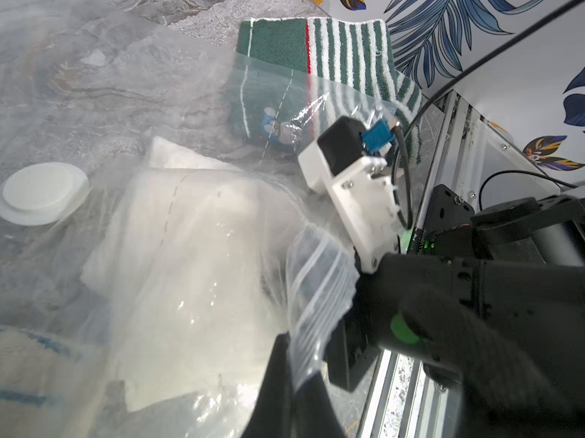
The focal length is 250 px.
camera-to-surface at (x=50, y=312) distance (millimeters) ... 190
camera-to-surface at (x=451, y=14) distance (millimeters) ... 374
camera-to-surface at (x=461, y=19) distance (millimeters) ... 372
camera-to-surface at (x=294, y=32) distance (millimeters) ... 312
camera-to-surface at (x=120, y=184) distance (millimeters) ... 228
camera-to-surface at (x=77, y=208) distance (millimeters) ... 213
